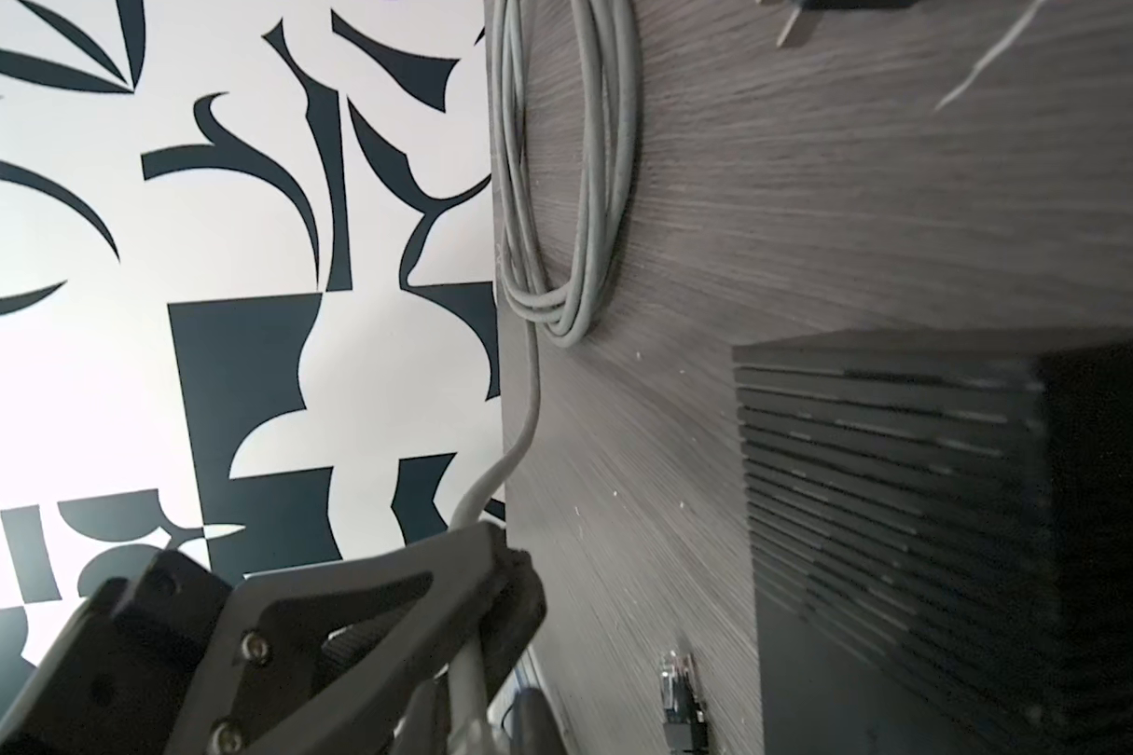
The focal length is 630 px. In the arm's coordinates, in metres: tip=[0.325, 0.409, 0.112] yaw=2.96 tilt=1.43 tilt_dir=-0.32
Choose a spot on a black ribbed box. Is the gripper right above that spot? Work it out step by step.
Black ribbed box: at (987, 482)
Where the gripper would land: (877, 662)
Offset right in the image ~ 0.010 m
Offset up in the image ~ 0.037 m
Image right, in the arm's axes = (cos(yaw), sin(yaw)) = (cos(2.96), sin(2.96)) = (-0.984, 0.181)
Image up, in the arm's axes = (-sin(yaw), cos(yaw)) = (-0.181, -0.984)
Move = offset right * image right + offset up * image up = 0.010 * (-0.984, 0.181) + 0.037 * (-0.181, -0.984) = (-0.017, -0.035) m
Goal = tip + move = (0.325, 0.409) + (-0.017, -0.035) = (0.308, 0.374) m
Distance to move = sqrt((-0.017)**2 + (-0.035)**2) = 0.039 m
Lined up (within 0.02 m)? 0.039 >= 0.02, so no
